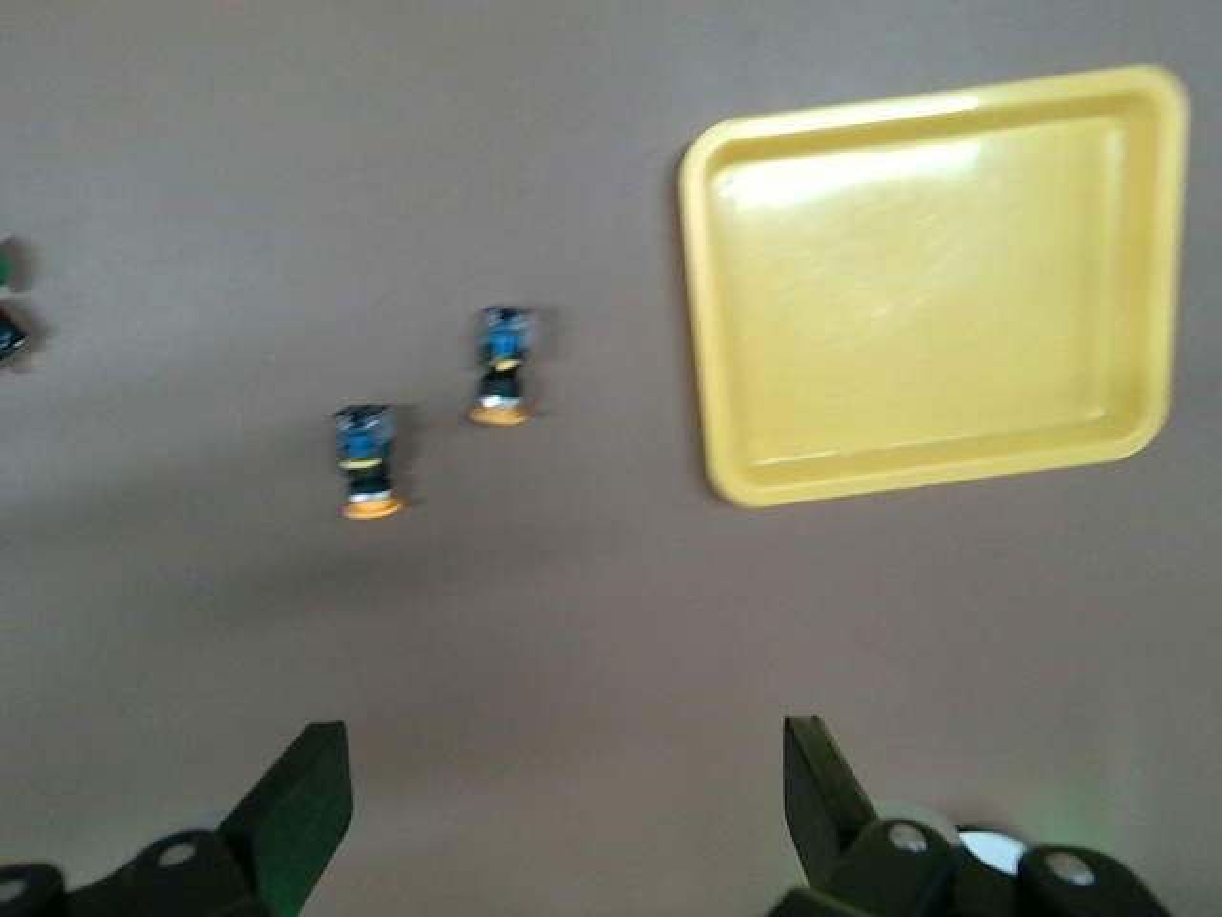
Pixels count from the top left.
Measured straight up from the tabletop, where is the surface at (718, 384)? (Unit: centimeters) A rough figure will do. 3 cm
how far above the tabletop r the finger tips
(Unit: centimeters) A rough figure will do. 40 cm
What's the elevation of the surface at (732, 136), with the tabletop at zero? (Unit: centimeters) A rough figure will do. 3 cm
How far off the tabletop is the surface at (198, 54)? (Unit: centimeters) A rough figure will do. 0 cm
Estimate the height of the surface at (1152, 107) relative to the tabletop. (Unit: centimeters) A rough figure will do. 2 cm
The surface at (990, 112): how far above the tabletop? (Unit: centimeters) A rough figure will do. 2 cm
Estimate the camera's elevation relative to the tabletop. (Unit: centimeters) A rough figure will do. 54 cm
